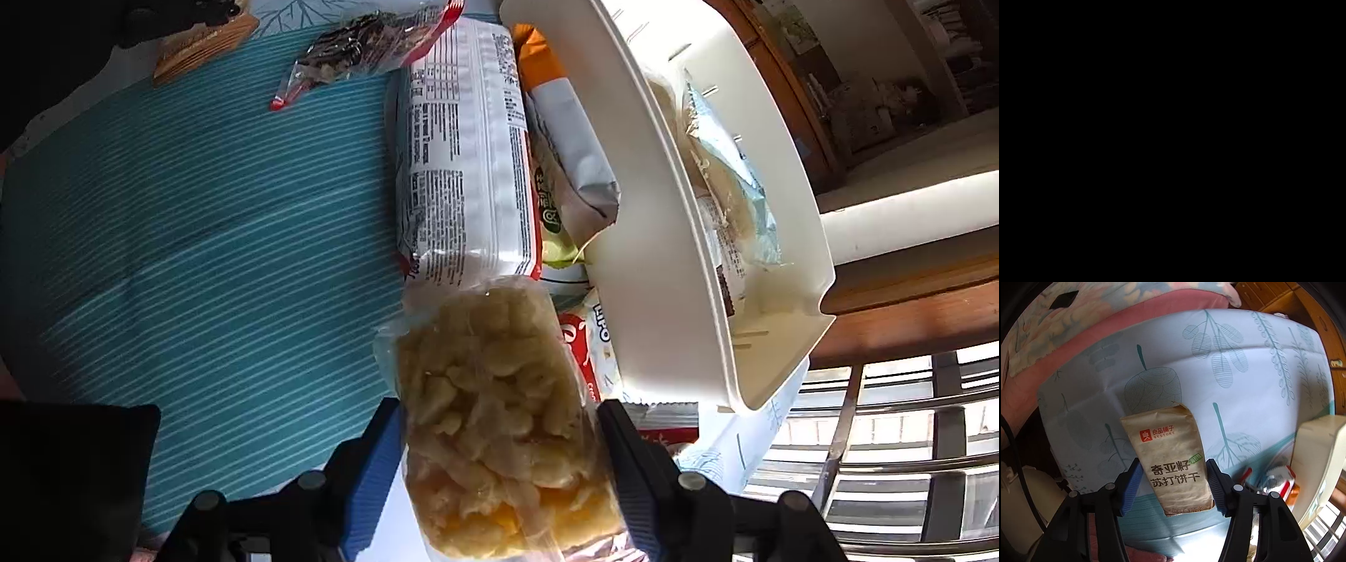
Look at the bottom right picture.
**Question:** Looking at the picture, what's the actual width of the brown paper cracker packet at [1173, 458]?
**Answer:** 5.0 centimeters

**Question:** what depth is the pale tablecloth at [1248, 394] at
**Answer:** Looks like 12.9 centimeters.

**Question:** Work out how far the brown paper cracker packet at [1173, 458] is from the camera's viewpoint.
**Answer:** Maybe 9.8 centimeters.

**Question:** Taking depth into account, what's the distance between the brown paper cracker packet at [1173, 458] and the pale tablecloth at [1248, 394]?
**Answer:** It comes to 10.9 centimeters.

